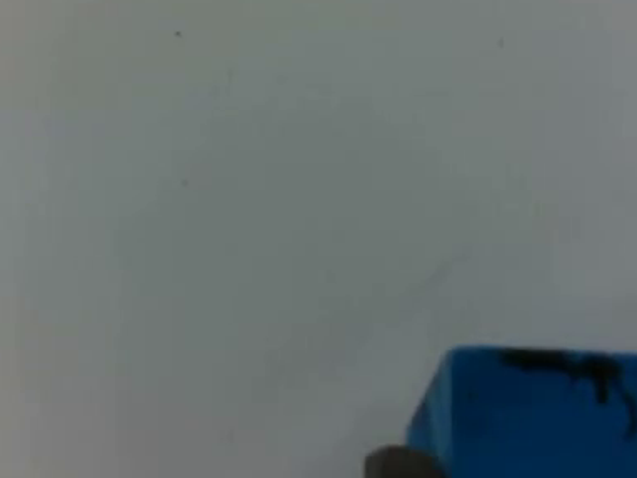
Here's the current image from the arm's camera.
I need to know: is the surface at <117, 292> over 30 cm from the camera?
No

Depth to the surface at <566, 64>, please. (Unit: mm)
179 mm

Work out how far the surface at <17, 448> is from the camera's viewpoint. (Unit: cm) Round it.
15 cm

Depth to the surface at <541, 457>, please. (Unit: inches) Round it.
4 in

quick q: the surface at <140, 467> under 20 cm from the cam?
Yes

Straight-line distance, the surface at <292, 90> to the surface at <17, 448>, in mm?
75 mm

